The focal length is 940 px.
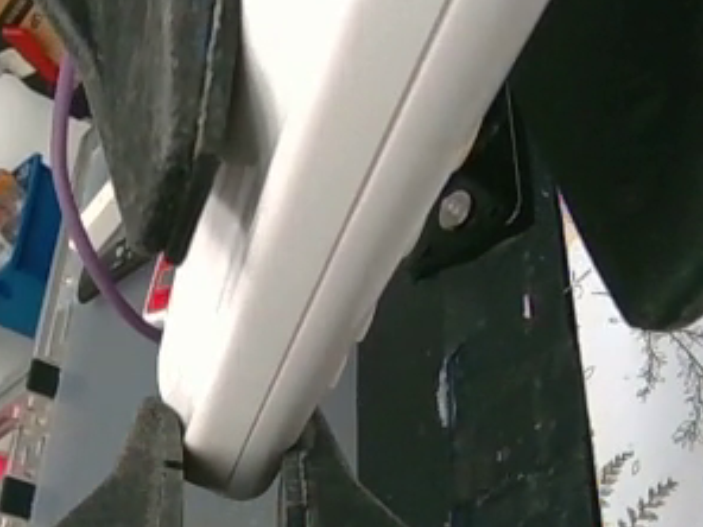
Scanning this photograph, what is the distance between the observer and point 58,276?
2.849ft

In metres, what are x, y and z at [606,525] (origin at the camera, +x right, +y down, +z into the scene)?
(0.085, 0.088, 0.320)

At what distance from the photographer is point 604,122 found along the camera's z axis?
0.116 meters

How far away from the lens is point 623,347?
1.135 ft

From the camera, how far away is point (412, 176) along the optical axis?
85 mm

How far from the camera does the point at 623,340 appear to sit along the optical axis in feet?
1.140

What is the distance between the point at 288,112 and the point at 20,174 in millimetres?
2343

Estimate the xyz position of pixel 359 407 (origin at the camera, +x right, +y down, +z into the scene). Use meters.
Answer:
(0.003, 0.069, 0.447)

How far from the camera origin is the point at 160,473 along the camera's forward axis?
4.14 inches

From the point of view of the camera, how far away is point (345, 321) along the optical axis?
9.9cm

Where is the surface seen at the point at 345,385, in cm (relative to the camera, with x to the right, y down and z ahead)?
(-0.4, 6.1, 46.3)

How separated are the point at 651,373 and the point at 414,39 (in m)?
0.281

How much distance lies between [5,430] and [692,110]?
797 millimetres

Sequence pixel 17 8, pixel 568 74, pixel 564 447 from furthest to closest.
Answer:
1. pixel 17 8
2. pixel 564 447
3. pixel 568 74

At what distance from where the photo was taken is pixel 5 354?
2.306 metres

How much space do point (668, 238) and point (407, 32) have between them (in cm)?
4.3

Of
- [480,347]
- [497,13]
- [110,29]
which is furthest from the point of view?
[480,347]

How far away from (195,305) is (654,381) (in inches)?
9.92

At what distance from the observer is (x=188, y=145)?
0.080 metres

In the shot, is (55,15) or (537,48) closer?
(55,15)

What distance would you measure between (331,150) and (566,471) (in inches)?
11.33

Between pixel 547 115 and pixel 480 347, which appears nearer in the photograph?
pixel 547 115

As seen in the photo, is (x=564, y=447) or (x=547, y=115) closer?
(x=547, y=115)
